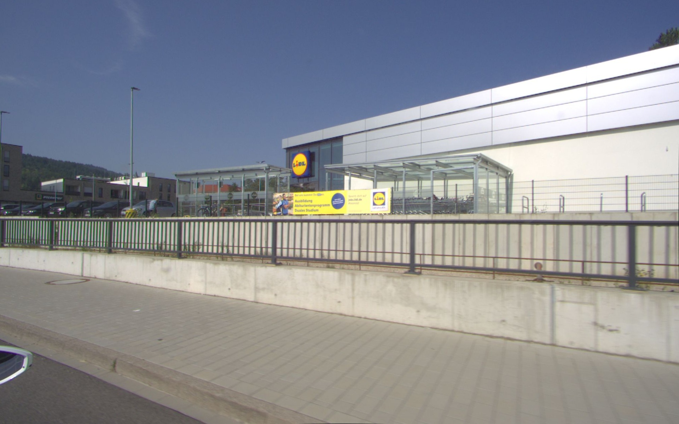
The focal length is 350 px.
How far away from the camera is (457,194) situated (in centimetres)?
2013

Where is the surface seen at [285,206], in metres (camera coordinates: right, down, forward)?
(-2.60, -0.56, 16.61)

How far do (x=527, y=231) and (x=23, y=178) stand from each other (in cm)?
10456

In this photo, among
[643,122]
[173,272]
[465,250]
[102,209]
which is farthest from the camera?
[102,209]

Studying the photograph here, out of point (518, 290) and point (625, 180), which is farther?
point (625, 180)

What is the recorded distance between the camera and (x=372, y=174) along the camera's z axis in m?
20.4

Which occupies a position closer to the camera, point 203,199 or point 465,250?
point 465,250

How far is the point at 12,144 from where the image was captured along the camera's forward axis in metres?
78.0

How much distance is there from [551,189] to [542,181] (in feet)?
1.87

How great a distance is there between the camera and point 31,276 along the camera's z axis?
25.9ft

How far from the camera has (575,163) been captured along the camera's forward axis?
16.5 metres

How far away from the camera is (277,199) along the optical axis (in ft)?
55.3

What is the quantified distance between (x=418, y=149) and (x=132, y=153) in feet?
59.5

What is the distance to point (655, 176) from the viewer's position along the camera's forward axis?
576 inches

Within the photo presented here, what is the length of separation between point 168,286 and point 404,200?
1177 cm

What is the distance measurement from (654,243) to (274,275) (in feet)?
37.0

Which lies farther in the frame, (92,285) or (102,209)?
(102,209)

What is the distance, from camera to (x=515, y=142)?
18.1 metres

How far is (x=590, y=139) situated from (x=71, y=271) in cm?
2034

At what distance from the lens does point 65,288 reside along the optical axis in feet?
22.1

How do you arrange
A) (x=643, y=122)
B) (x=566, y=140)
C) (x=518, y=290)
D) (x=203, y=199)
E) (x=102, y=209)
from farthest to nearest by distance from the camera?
(x=102, y=209), (x=203, y=199), (x=566, y=140), (x=643, y=122), (x=518, y=290)

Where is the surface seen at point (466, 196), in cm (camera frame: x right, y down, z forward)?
(722, -121, 1974)

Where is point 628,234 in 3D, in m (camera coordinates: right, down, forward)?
(8.75, 0.48, 10.54)
